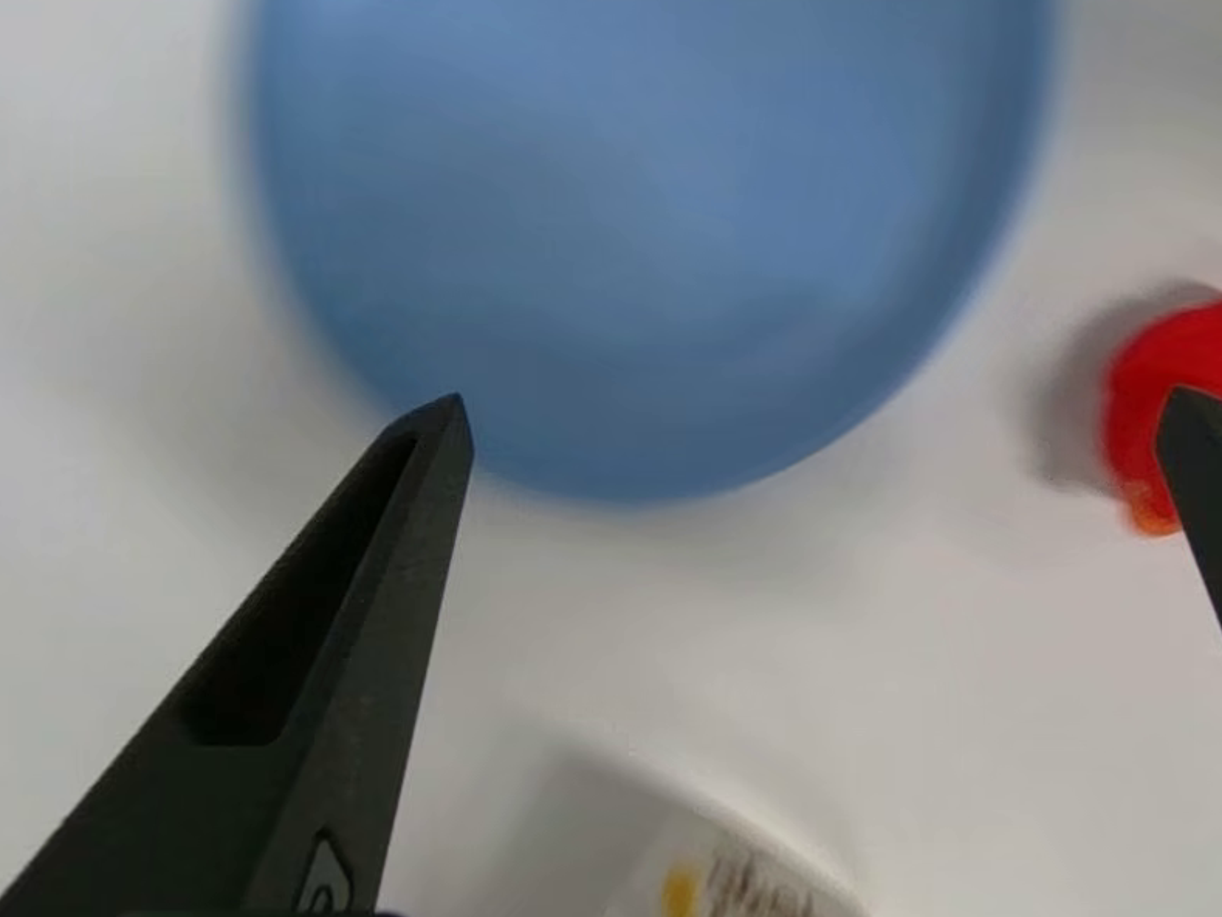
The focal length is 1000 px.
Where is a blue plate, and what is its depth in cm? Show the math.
Location: (643, 124)
Edges: (265, 201), (1015, 201)
Apparent size = 1015 - 265 = 750 px
Real size ≈ 18.3 cm
Distance from the camera = focal length · real size / apparent size = 1000 · 18.3 / 750 = 24.4 cm
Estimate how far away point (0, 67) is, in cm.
30.9
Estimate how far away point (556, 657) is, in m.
0.269
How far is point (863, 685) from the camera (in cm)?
24.7
